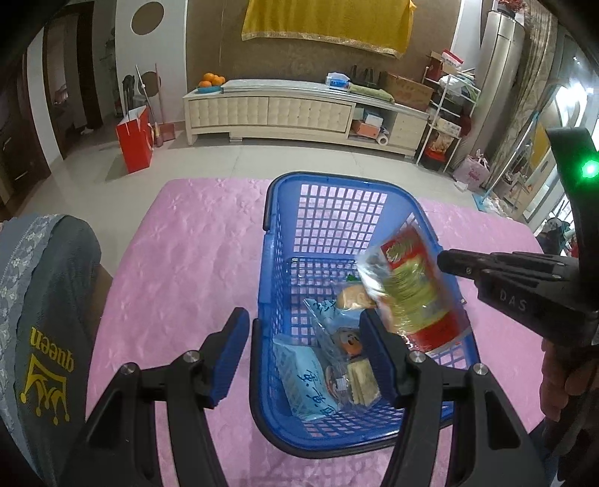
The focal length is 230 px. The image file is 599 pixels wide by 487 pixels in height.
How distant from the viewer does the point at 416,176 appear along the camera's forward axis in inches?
56.92

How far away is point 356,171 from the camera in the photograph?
1342 mm

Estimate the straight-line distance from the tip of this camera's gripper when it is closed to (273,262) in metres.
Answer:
0.057

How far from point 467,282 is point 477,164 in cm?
162.6

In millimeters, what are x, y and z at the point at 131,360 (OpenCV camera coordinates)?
(-213, 134, 199)

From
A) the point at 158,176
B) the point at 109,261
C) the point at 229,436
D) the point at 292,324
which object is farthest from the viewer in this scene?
the point at 158,176

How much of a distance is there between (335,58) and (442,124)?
91.3 centimetres

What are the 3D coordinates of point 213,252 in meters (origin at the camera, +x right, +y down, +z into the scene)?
(-0.132, 0.001, 0.320)

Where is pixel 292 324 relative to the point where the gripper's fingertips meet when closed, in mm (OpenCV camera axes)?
(-13, 55, 141)

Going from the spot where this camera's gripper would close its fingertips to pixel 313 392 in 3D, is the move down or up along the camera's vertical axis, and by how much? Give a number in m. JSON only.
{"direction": "down", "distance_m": 0.080}

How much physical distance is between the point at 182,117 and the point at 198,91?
45.2 cm

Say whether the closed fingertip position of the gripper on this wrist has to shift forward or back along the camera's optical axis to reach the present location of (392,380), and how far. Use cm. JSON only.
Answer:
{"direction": "back", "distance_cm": 6.5}

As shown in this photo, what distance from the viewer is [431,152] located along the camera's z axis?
1449mm

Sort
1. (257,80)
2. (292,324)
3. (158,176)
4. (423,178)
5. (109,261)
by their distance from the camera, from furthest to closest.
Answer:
(423,178), (257,80), (158,176), (109,261), (292,324)

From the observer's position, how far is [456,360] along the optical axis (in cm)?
14.9

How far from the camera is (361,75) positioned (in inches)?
51.07

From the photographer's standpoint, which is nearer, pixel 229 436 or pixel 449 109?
pixel 229 436

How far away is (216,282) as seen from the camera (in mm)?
290

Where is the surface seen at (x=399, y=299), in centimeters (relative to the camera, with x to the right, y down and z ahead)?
(8.9, 4.4, 19.6)

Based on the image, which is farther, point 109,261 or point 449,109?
point 449,109

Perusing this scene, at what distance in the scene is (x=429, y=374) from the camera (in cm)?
6.2

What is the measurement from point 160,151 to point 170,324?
62.14 inches

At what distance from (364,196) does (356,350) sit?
0.586 feet

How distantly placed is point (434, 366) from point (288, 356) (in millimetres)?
139

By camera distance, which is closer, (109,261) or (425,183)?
(109,261)

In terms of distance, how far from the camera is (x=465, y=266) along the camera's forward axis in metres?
0.148

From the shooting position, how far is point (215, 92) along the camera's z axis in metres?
1.114
